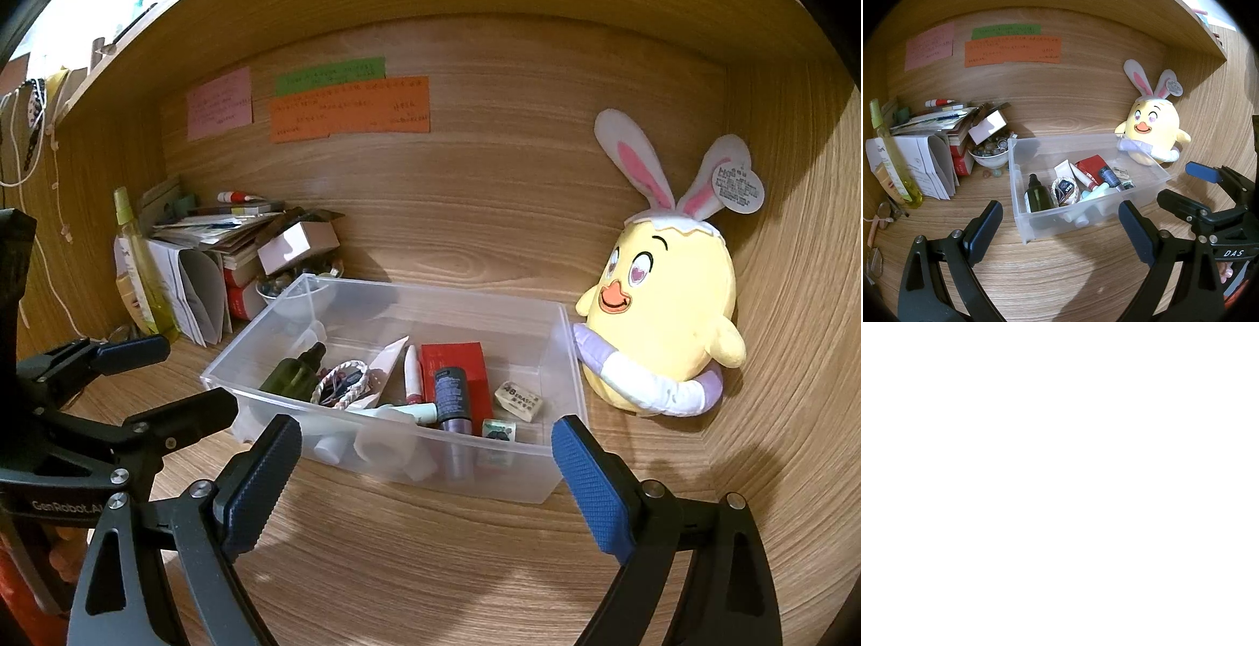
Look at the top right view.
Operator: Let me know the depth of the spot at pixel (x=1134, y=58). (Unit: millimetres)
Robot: 303 millimetres
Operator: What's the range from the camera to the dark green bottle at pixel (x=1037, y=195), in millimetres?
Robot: 208 millimetres
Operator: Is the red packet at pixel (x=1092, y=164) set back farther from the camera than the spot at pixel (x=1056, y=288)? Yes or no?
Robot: yes
